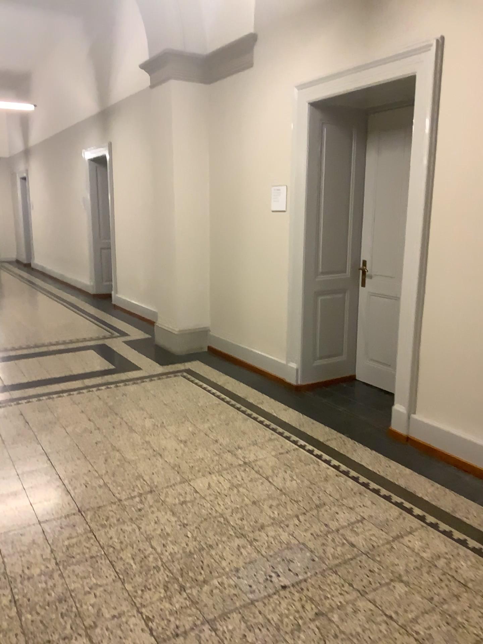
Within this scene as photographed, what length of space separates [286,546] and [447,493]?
1.03m

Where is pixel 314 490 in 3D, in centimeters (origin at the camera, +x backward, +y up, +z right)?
(-294, -96, 41)

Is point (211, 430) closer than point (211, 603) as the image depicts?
No

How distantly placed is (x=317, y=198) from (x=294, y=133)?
1.80 ft

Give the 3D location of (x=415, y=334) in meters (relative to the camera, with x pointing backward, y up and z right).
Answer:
(-3.47, -0.13, 1.13)

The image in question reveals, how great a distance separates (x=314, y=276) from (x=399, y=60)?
1771 mm

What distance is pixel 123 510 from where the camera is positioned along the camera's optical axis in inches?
107

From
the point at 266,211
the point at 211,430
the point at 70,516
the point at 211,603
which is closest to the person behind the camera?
the point at 211,603

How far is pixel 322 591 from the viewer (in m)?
2.17

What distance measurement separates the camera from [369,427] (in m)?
3.76

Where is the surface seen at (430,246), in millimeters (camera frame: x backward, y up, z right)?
(-3303, 421, 1169)

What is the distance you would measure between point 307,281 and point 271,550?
8.19 feet

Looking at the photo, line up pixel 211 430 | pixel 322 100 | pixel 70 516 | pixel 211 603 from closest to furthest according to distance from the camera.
pixel 211 603 → pixel 70 516 → pixel 211 430 → pixel 322 100

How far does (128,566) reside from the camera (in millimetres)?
2301

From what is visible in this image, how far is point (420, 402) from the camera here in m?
3.50

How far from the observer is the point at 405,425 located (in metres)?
3.58

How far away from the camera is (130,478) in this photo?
10.0 ft

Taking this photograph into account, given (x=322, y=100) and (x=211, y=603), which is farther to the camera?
(x=322, y=100)

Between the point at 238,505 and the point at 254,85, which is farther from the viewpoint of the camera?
the point at 254,85

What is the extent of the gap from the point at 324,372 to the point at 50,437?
2339 millimetres

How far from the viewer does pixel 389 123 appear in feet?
14.1

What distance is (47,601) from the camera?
2.10 meters

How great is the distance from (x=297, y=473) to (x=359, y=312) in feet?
6.58
